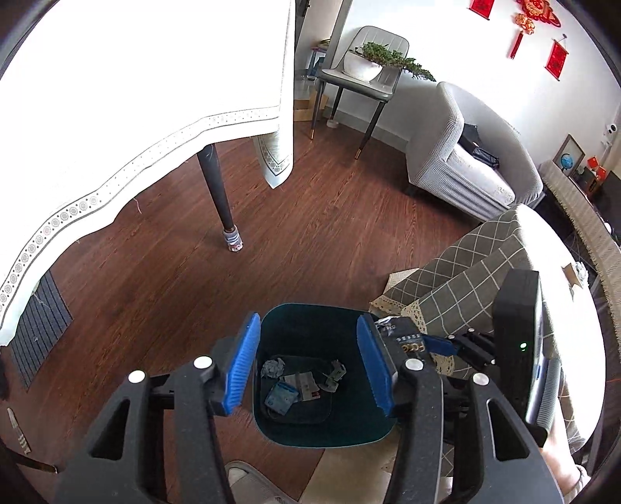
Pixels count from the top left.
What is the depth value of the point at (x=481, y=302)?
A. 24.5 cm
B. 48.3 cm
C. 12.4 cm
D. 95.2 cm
A.
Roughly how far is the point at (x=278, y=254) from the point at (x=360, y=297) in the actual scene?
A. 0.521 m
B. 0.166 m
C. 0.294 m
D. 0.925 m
C.
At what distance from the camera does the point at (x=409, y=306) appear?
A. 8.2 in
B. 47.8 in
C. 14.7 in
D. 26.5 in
C.
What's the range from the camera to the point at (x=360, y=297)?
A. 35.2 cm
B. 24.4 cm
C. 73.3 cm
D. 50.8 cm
C.
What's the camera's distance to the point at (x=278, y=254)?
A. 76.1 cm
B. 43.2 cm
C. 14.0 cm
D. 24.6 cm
A.
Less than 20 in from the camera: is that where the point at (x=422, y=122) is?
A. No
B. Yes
A.
